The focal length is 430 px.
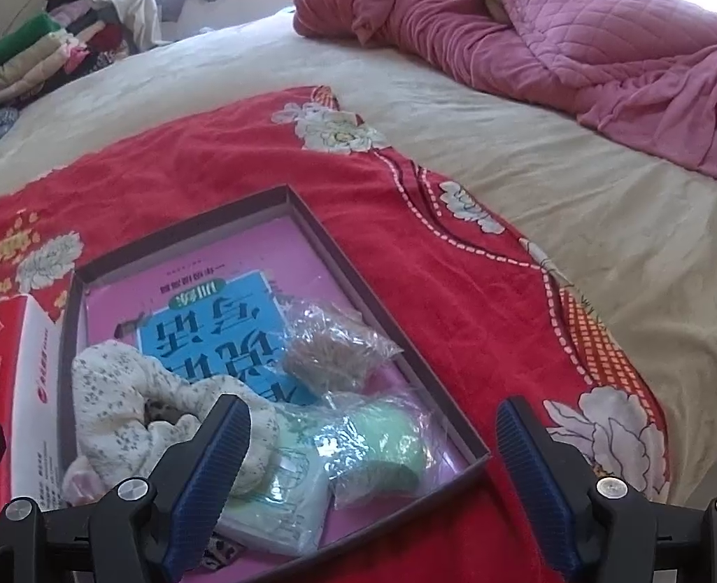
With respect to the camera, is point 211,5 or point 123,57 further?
point 211,5

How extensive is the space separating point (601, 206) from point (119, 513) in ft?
1.418

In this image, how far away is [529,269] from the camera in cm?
30.9

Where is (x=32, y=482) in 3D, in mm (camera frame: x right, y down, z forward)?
(-173, 100, 163)

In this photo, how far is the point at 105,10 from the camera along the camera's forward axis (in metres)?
1.807

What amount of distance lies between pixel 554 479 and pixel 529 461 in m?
0.012

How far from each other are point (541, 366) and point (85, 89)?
62.44 inches

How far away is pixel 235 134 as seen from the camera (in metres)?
0.542

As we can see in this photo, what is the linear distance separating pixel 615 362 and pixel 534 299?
0.250 feet

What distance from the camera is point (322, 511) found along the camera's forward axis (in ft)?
0.624

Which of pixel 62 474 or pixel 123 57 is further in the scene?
pixel 123 57

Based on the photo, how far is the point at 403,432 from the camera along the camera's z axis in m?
0.191

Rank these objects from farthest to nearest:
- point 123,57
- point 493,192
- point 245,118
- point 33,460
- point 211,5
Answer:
point 211,5 → point 123,57 → point 245,118 → point 493,192 → point 33,460

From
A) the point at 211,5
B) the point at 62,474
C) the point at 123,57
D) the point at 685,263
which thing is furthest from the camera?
the point at 211,5

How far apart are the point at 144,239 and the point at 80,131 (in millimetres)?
684

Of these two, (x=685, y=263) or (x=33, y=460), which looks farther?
(x=685, y=263)

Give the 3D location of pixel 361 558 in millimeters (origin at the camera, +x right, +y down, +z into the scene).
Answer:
(0, 132, 185)

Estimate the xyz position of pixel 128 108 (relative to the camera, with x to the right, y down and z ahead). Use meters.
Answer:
(-0.530, -0.414, 0.825)

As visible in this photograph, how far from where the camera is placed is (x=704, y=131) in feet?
1.383

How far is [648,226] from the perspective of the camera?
1.127ft

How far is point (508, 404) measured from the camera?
107 mm

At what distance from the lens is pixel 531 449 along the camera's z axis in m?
0.088

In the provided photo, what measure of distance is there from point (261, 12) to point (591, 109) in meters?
2.644
